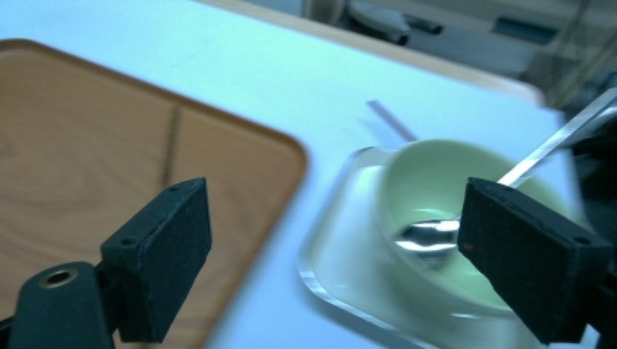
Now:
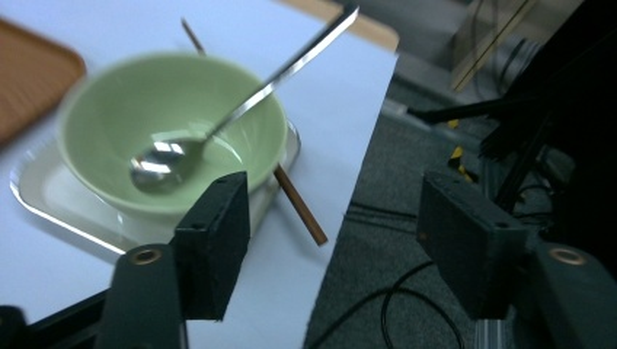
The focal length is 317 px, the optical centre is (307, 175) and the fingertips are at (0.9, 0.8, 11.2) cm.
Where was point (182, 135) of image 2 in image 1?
[435, 215]
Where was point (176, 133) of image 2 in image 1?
[429, 211]
